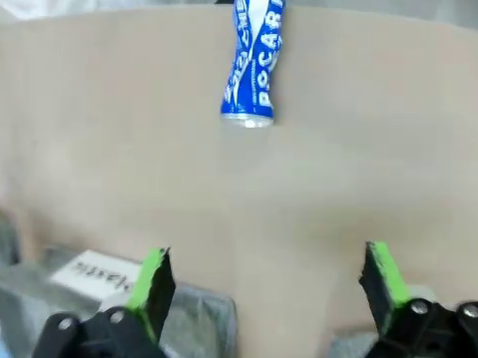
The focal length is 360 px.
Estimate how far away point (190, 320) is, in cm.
30.3
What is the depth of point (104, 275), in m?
0.350
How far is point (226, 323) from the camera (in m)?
0.342
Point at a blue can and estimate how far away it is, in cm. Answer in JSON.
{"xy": [253, 56], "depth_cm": 32.3}
